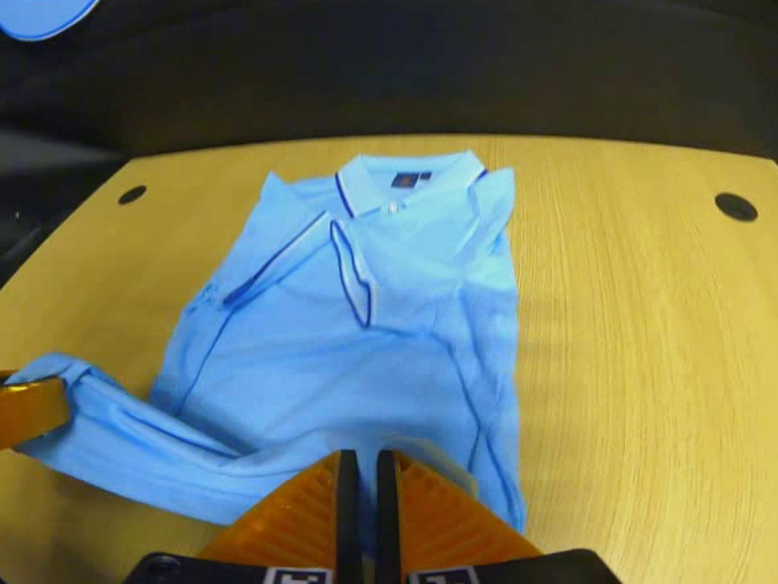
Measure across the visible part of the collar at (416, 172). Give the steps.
Physical size ≈ 15.6 cm
Edges: (339, 190), (477, 158)
Size in pixels = √((477 - 339)² + (190 - 158)²) = 142 px
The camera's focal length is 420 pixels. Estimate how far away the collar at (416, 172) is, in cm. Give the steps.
Distance = focal length × physical size / size in pixels = 420 × 15.6 / 142 = 46.1 cm
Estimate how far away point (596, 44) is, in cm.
35.6
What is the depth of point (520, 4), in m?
0.34
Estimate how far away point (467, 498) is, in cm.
10.4
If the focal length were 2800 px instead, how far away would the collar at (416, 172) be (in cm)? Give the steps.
Distance = focal length × physical size / size in pixels = 2800 × 15.6 / 142 = 307.6 cm
